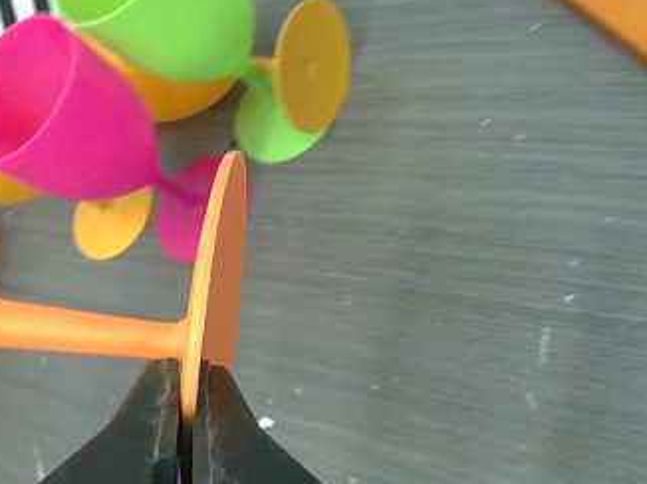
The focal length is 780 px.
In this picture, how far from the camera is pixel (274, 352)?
The camera is 44.4 centimeters from pixel (274, 352).
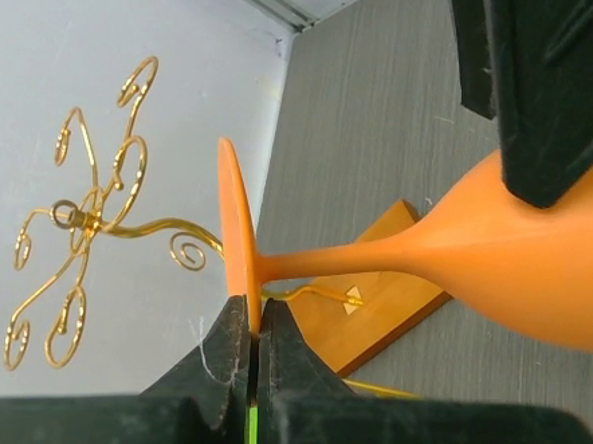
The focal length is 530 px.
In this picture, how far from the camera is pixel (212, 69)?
The camera is 81.0 centimeters from pixel (212, 69).
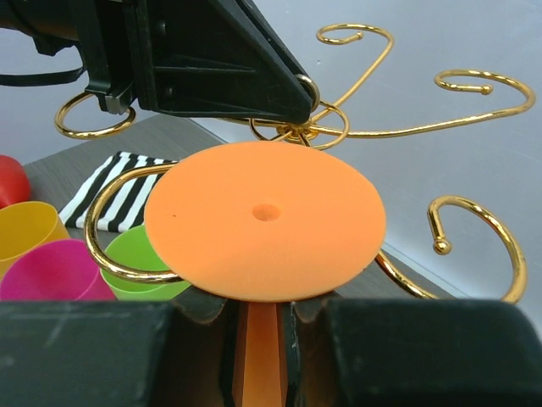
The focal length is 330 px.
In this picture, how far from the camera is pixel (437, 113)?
The camera is 39.7 centimeters from pixel (437, 113).
